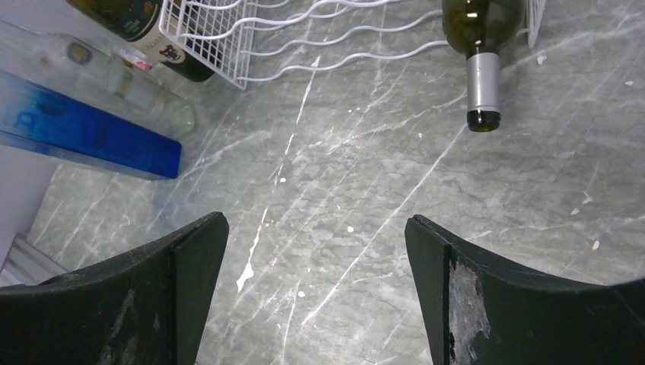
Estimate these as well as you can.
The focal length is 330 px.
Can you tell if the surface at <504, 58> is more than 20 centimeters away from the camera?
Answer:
yes
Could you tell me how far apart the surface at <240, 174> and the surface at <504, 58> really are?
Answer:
34.9 centimeters
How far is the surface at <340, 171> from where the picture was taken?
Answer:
39.6 centimeters
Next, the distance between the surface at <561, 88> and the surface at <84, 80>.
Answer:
55.7 centimeters
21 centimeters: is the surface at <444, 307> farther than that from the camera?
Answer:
no
